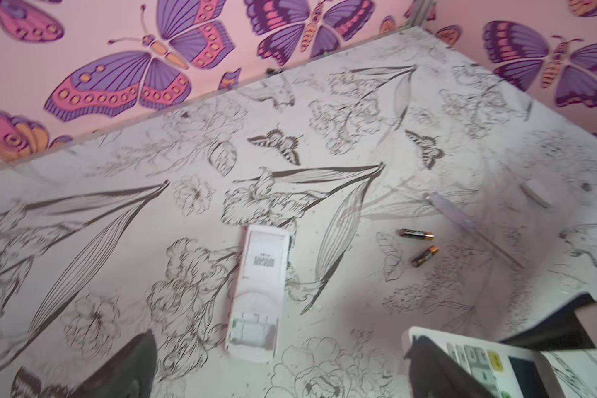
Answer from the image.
Looking at this frame, should the TCP go left to align with the white remote control?
Answer: Yes.
Would a 0.08 metres advance of the TCP along its approach vector fall short of the white remote control?
Answer: Yes.
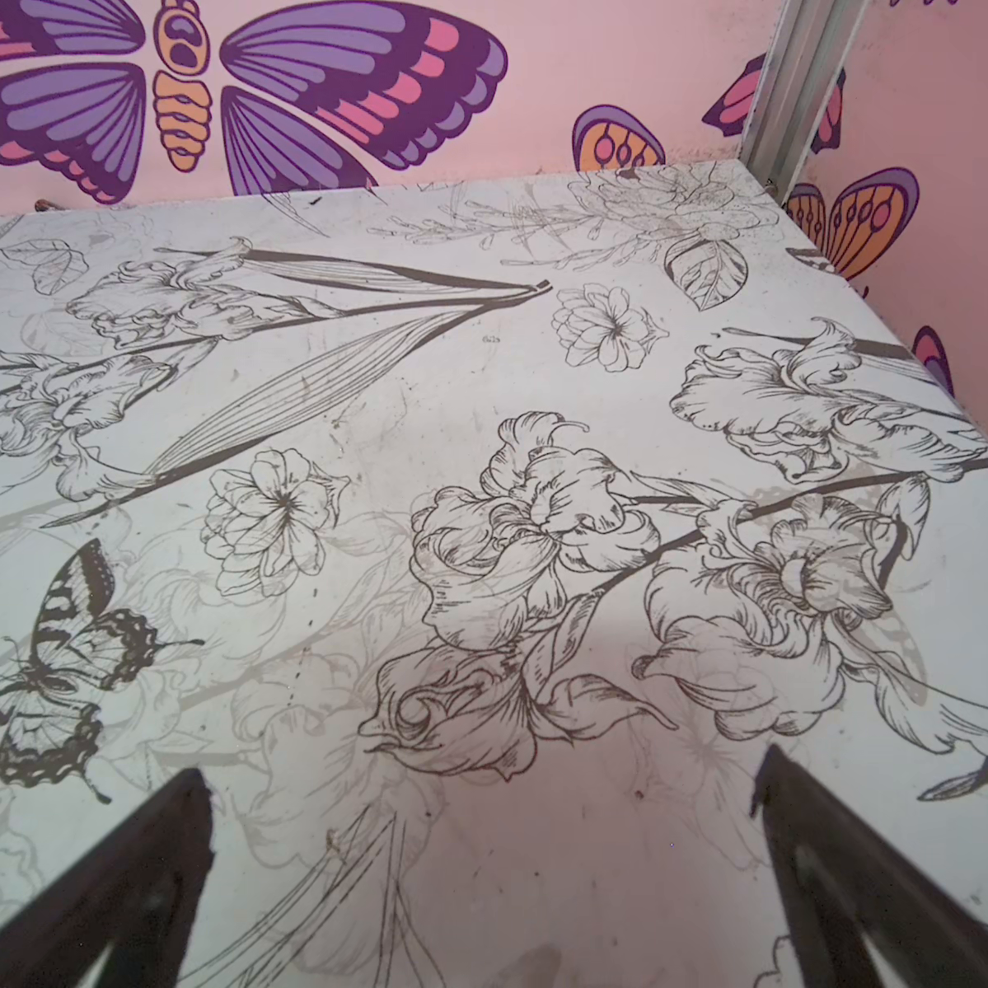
Looking at this frame, should the TCP go left to align with the flower-printed table sheet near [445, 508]?
Answer: Yes.
Would a 0.067 metres advance of the TCP along its approach vector fall short of the flower-printed table sheet?
Answer: Yes.
